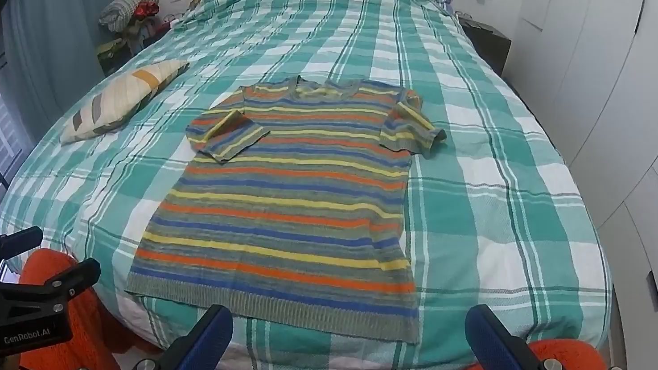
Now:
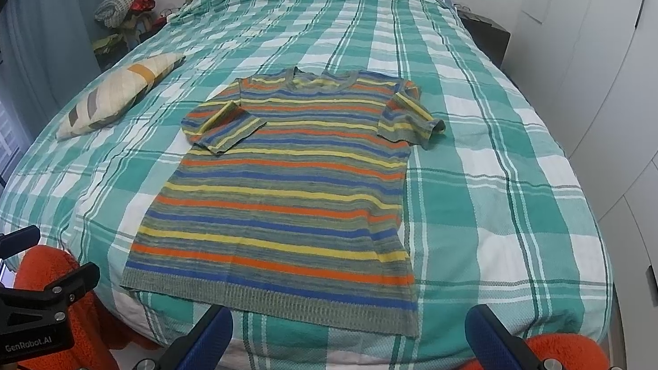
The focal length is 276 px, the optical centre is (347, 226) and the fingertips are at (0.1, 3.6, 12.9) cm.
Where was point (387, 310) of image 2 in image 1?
[388, 317]
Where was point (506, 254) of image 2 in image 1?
[505, 262]
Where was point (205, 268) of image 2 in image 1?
[210, 274]
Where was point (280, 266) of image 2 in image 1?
[284, 273]
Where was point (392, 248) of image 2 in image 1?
[394, 257]
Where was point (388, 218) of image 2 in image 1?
[390, 227]
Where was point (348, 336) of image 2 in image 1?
[350, 343]
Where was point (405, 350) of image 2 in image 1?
[405, 356]
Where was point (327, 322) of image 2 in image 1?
[330, 329]
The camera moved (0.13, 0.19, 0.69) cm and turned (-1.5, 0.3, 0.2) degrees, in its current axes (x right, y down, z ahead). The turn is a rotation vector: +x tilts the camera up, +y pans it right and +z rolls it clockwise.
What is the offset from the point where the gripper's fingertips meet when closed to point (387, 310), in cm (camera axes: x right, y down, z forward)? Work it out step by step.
Same point in image 1: (388, 317)
Lens distortion: small
Corrected for the turn = (388, 317) rotated by (1.5, -0.3, -0.2) degrees = (386, 309)
Disparity in x = 386 - 387 = -1 px, too small to triangulate
Estimated depth ~ 27.7 cm
Right of the camera ~ 4.2 cm
Down from the camera ~ 8.8 cm
Offset = (right, down, depth) - fingertips = (4.2, 8.8, 27.7) - (0.1, 3.6, 12.9) = (4.1, 5.2, 14.8) cm
Between the fingers? no
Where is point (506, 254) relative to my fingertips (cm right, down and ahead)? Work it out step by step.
Same point in image 1: (505, 262)
Lens distortion: too large to triangulate
Estimated depth ~ 30.7 cm
Right of the camera ~ 20.2 cm
Down from the camera ~ 3.6 cm
Offset = (right, down, depth) - fingertips = (20.2, 3.6, 30.7) - (0.1, 3.6, 12.9) = (20.1, 0.0, 17.8) cm
Between the fingers? no
